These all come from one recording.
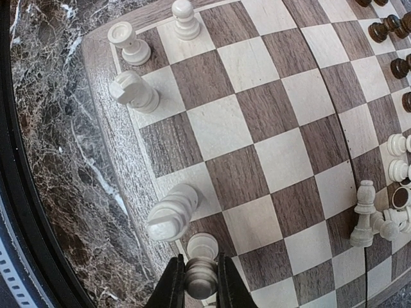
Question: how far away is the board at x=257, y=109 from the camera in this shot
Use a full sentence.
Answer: The distance between the lens and the board at x=257, y=109 is 121 millimeters.

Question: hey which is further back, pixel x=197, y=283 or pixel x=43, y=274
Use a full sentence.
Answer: For pixel x=197, y=283 versus pixel x=43, y=274, the deeper object is pixel x=43, y=274.

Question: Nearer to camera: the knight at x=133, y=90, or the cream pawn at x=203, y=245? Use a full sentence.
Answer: Looking at the knight at x=133, y=90 and the cream pawn at x=203, y=245, what sits nearer the lens is the knight.

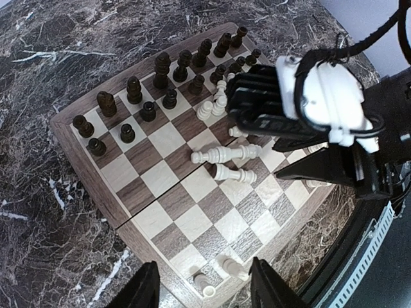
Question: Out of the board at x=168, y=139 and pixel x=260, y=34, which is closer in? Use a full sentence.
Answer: Comparing how far the board at x=168, y=139 and pixel x=260, y=34 are from the camera, the nearer is the board at x=168, y=139.

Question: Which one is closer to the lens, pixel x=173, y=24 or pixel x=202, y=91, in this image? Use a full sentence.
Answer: Checking pixel x=173, y=24 against pixel x=202, y=91, the one with less depth is pixel x=202, y=91.

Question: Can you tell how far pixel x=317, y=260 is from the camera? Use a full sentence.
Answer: Pixel x=317, y=260 is at a depth of 275 millimeters.

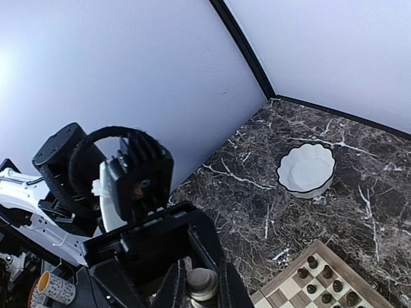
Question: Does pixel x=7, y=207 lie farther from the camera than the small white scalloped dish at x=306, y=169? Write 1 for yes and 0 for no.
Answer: 0

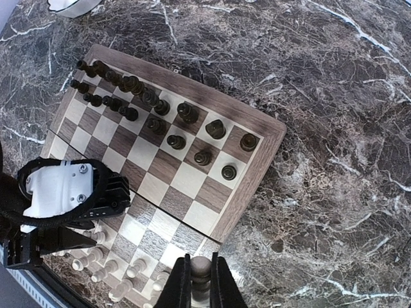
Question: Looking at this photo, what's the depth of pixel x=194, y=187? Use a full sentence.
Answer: In camera coordinates, pixel x=194, y=187 has a depth of 231 millimeters.

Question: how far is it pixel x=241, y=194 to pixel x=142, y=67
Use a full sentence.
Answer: A string stretched from pixel x=241, y=194 to pixel x=142, y=67 would measure 189 millimeters.

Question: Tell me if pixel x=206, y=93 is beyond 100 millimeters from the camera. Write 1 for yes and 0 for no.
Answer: 1

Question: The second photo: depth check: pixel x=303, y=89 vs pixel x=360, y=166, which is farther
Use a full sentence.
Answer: Ranking pixel x=303, y=89 and pixel x=360, y=166 by depth, the farther comes out as pixel x=360, y=166.

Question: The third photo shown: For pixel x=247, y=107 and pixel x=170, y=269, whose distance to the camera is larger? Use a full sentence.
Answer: For pixel x=247, y=107 versus pixel x=170, y=269, the deeper object is pixel x=247, y=107.

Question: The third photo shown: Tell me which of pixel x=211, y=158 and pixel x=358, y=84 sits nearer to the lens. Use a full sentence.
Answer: Between pixel x=211, y=158 and pixel x=358, y=84, the lens is nearest to pixel x=358, y=84.

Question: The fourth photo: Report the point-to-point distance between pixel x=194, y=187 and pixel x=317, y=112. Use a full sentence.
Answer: The distance separating pixel x=194, y=187 and pixel x=317, y=112 is roughly 169 millimeters.

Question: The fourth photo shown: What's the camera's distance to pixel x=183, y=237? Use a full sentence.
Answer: From where the picture was taken, pixel x=183, y=237 is about 230 millimeters away.

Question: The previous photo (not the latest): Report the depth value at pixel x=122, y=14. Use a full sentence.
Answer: The distance from the camera to pixel x=122, y=14 is 562 millimeters.

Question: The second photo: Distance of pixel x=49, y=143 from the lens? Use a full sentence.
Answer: The camera's distance to pixel x=49, y=143 comes out to 225 millimeters.

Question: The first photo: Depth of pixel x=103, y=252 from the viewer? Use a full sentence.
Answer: From where the picture was taken, pixel x=103, y=252 is about 154 millimeters away.

